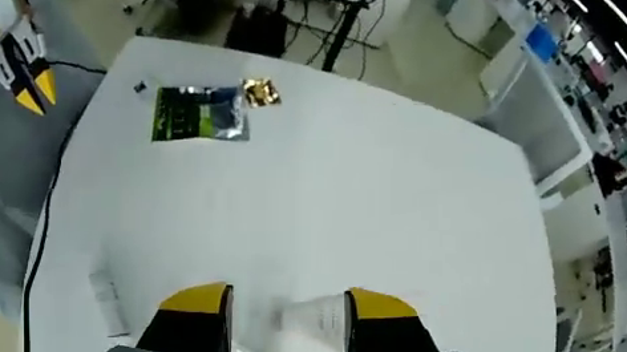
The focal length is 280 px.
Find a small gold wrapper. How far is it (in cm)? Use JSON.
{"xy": [261, 93], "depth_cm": 50.2}
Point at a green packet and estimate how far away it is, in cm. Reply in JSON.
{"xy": [190, 112], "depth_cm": 44.1}
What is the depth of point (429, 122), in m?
0.60
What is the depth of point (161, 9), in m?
1.65
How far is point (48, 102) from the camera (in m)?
0.32
